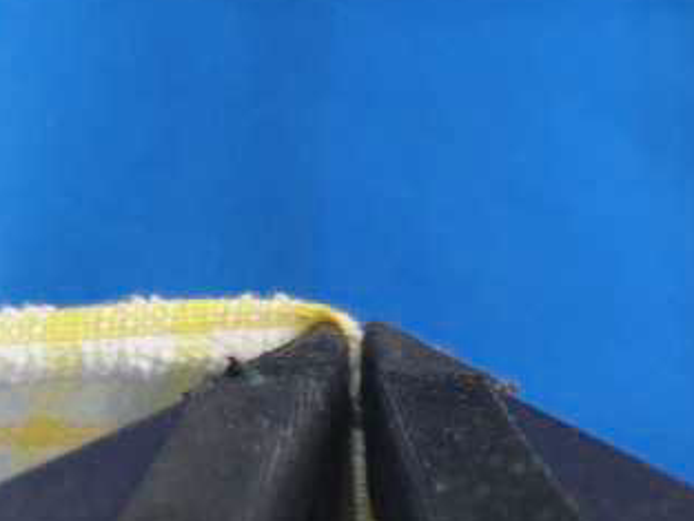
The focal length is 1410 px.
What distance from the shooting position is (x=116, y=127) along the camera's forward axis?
0.282 metres

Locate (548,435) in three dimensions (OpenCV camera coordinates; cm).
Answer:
(1.3, 1.1, 8.9)

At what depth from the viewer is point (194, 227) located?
27.5 centimetres

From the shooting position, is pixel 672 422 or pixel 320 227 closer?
pixel 672 422

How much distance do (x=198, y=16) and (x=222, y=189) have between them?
41 mm

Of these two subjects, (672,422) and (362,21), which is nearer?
(672,422)

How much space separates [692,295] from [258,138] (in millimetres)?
95

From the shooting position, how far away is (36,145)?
0.906 ft

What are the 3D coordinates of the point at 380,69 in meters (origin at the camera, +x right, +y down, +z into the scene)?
(0.007, -0.040, 0.300)

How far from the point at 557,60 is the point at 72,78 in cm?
10.5

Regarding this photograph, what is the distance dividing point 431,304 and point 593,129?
0.189 feet

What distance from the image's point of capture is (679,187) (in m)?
0.302

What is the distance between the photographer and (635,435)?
0.894ft

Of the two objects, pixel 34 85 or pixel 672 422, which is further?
pixel 34 85

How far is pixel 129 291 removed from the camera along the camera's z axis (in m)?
0.265

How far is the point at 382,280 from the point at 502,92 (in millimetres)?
54

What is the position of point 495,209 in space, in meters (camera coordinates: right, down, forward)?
(0.031, -0.010, 0.291)

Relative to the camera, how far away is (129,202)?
0.274 meters

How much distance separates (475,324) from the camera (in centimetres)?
27.8

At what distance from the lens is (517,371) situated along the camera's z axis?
0.275 metres
